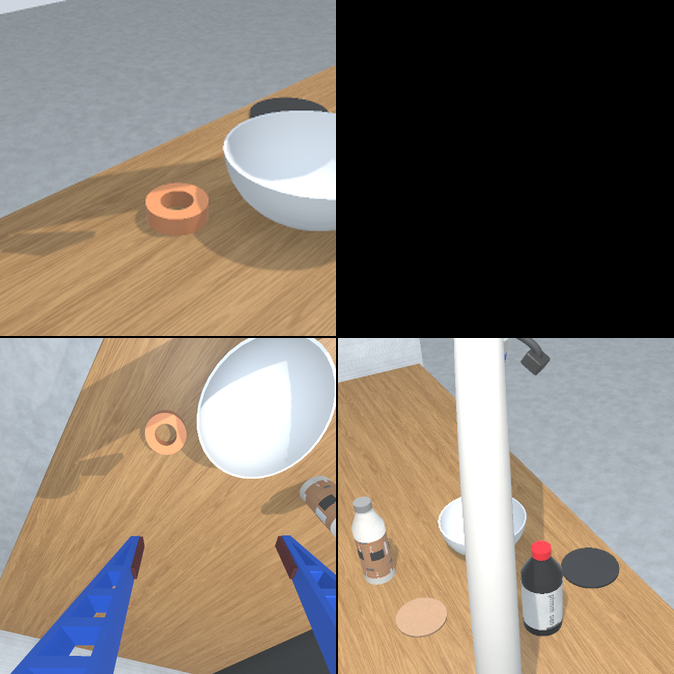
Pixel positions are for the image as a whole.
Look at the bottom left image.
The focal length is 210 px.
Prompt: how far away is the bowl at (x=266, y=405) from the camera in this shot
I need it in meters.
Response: Roughly 0.289 meters from the viewpoint.

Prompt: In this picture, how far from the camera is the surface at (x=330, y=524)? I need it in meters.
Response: I'd say 0.294 meters.

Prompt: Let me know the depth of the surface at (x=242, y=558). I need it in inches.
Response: Roughly 19.1 inches from the viewpoint.

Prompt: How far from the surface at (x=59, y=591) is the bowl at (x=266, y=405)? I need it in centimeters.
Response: About 63.6 centimeters apart.

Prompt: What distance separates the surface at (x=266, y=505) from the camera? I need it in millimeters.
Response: It's roughly 394 millimeters from the lens.

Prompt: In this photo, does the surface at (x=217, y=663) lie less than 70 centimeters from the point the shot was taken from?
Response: no

